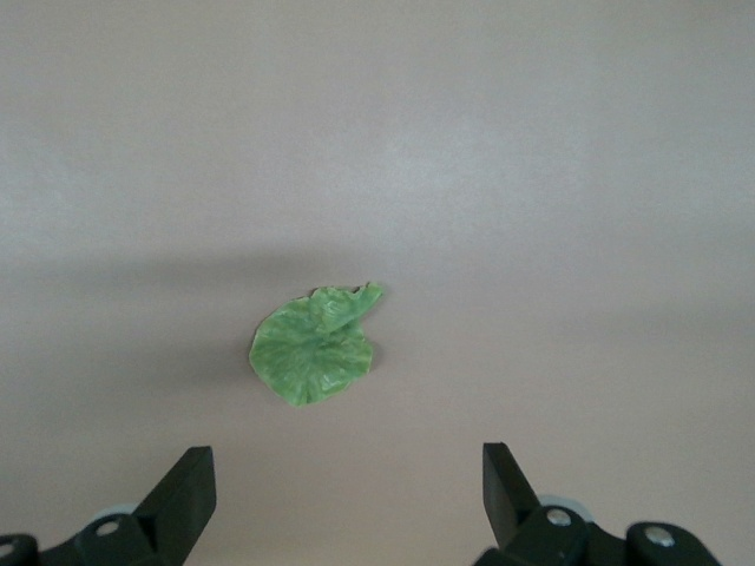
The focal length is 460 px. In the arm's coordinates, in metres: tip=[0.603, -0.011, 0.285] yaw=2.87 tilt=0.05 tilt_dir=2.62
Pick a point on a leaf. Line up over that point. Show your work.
Leaf: pixel (310, 348)
Going straight down, the gripper lands at: (351, 309)
Error right in the image ≈ -0.040 m
Error up in the image ≈ -0.038 m
Image right, in the arm's axes = (cos(yaw), sin(yaw)) = (cos(2.87), sin(2.87)) = (-0.963, 0.268)
Image up, in the arm's axes = (-sin(yaw), cos(yaw)) = (-0.268, -0.963)
Move = error right × image right + error up × image up = -0.040 × (-0.963, 0.268) + (-0.038) × (-0.268, -0.963) = (0.049, 0.026) m
New position = tip + move = (0.603, -0.011) + (0.049, 0.026) = (0.652, 0.015) m
Length of the move = √(0.049² + 0.026²) = 0.055 m
Lined up before the move (within 0.02 m)? 0.055 ≥ 0.02, so no
